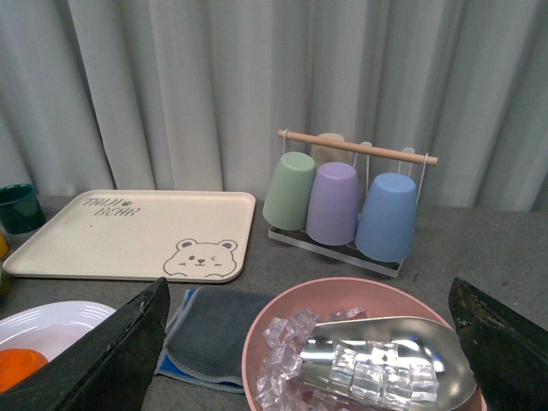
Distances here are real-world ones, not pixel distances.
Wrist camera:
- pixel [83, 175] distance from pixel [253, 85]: 423 mm.
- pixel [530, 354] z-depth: 72 mm.
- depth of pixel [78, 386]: 62 mm.
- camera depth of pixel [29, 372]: 333 mm.
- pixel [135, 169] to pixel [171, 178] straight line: 75 mm.
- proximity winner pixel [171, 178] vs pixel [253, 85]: Pixel [253, 85].
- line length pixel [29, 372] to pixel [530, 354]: 415 mm.
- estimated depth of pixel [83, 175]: 733 mm.
